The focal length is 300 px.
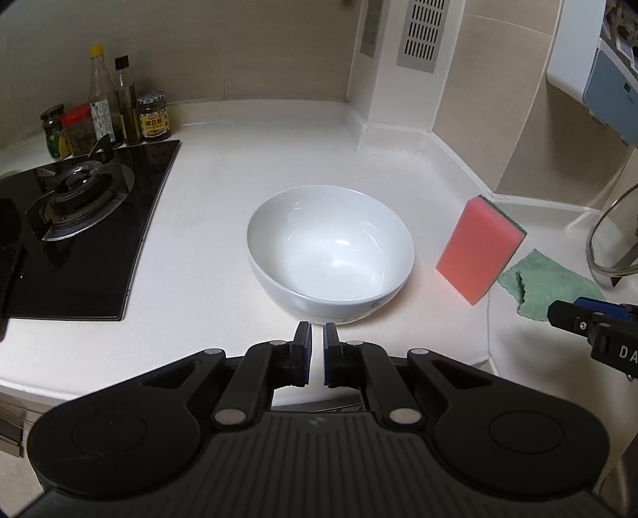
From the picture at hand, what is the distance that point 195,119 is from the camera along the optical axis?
588 mm

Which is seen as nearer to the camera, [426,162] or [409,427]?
[409,427]

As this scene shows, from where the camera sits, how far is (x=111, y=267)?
0.982 ft

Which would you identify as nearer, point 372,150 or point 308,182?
point 308,182

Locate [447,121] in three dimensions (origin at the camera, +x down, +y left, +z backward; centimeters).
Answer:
(-27.5, -25.5, -50.3)

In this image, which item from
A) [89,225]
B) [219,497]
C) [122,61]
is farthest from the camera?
[122,61]

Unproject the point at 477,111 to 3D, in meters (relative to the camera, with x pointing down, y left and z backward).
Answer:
(-0.258, -0.275, -0.415)

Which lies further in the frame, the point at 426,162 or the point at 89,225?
the point at 426,162

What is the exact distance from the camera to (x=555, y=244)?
45.1 cm

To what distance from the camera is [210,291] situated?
30.8 cm

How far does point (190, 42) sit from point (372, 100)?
0.410 meters

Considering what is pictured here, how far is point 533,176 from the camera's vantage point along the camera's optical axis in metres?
0.393

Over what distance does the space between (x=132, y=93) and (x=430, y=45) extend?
590 mm

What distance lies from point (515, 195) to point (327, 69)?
18.65 inches

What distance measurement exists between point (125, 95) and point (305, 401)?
2.041 ft

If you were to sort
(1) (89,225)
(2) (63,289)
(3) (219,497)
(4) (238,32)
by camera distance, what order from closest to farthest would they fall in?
1. (3) (219,497)
2. (2) (63,289)
3. (1) (89,225)
4. (4) (238,32)

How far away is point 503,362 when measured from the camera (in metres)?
0.278

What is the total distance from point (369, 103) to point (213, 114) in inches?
13.75

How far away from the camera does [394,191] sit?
482 mm

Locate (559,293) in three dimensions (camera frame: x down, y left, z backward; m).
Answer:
(0.046, -0.334, -0.311)

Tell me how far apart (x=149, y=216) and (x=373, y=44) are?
0.499 meters

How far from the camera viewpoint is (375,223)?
324mm

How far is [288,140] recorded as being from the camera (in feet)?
1.855
